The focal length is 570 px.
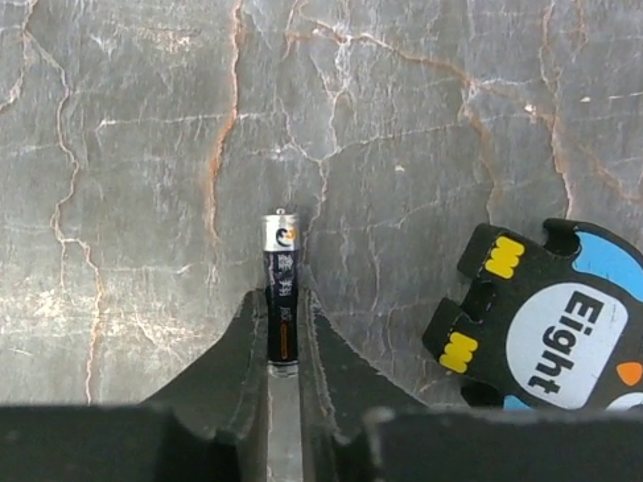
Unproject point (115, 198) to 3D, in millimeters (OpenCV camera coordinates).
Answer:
(-55, -11, 150)

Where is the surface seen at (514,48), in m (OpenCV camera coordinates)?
(0.050, -0.050, 0.149)

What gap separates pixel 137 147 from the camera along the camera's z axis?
0.489ft

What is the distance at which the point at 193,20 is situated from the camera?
14.6cm

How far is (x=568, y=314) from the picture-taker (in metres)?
0.137

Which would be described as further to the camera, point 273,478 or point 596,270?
point 273,478

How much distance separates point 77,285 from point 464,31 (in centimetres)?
12.3

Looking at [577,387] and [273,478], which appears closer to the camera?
[577,387]

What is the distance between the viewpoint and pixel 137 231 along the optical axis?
0.497ft

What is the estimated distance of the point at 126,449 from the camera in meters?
0.032

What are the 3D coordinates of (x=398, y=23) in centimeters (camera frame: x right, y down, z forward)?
(2.0, -5.6, 14.8)

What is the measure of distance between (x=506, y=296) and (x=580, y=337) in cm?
2.0

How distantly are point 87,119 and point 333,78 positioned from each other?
66mm

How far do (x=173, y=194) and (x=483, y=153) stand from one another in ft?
0.271

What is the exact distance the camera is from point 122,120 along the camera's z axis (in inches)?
5.84

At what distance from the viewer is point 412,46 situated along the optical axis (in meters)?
0.148

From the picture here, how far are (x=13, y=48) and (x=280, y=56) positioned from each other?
0.071 m

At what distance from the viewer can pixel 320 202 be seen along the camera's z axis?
15.2 cm

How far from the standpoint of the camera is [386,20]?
14.8cm
